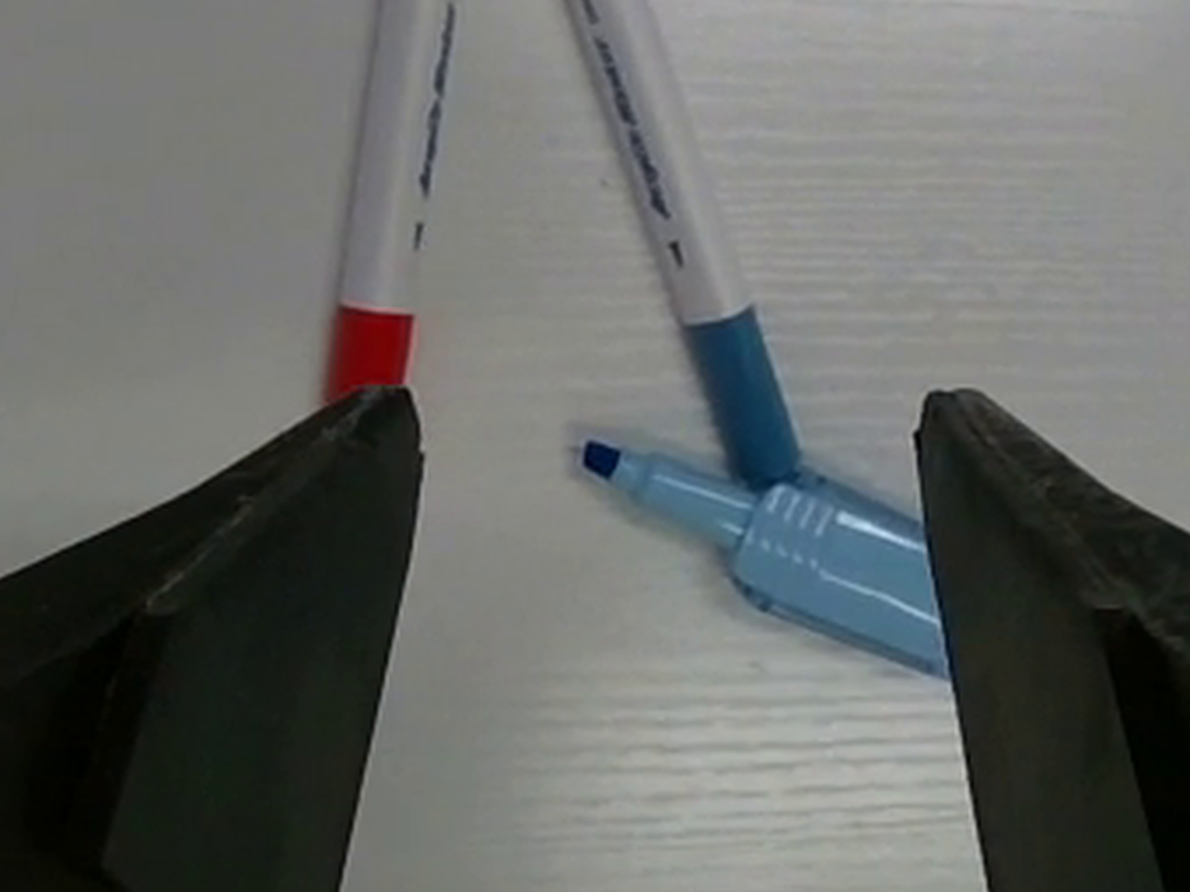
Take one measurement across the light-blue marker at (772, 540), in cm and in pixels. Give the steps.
Actual size ≈ 2.4 cm
Edges: (749, 600), (798, 476)
Size in the image = √((798 − 749)² + (600 − 476)²) = 133 px
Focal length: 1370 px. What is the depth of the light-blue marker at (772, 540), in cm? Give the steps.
Distance from the camera = focal length × actual size / size in the image = 1370 × 2.4 / 133 = 24.7 cm
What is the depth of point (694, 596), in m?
0.250
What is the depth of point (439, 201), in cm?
23.8
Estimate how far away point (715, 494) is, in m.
0.242
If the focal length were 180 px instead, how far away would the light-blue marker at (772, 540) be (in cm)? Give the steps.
Distance from the camera = focal length × actual size / size in the image = 180 × 2.4 / 133 = 3.2 cm
